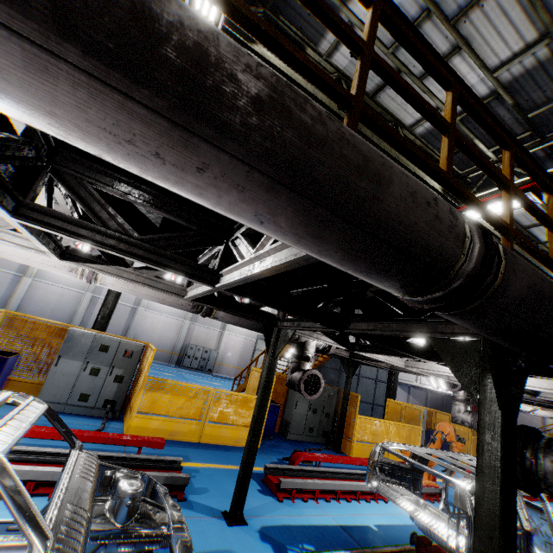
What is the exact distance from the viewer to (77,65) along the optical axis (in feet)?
2.04

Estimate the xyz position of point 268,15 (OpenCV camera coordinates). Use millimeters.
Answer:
(-161, -5108, 5422)

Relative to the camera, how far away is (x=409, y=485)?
17.9 feet

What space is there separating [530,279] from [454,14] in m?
6.05

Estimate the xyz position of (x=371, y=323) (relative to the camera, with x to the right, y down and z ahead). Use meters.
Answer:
(1.26, 0.63, 3.70)

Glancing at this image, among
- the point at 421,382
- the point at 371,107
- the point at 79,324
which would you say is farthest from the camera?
the point at 421,382

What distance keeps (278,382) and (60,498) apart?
10033 millimetres

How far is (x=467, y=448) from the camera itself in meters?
14.1

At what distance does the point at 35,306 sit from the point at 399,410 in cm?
2553

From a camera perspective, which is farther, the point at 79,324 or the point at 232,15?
the point at 79,324

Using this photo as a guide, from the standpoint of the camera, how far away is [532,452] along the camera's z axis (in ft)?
8.29

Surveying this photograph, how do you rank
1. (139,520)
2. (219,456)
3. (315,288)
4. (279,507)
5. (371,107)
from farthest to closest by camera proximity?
(219,456) → (371,107) → (279,507) → (315,288) → (139,520)

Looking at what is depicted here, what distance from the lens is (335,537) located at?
5066 mm

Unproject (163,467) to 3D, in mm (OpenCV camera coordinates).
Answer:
(-2214, 3741, 5430)

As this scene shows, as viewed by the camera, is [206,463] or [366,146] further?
[206,463]

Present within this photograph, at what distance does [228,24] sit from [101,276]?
195 inches

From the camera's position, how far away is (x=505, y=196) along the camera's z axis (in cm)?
274

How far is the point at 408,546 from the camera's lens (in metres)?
4.89

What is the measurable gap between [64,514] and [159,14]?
3111mm

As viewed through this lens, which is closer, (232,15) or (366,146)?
(366,146)

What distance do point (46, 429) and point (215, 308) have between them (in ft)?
12.1

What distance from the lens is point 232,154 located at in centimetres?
78

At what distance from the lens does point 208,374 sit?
25047 mm
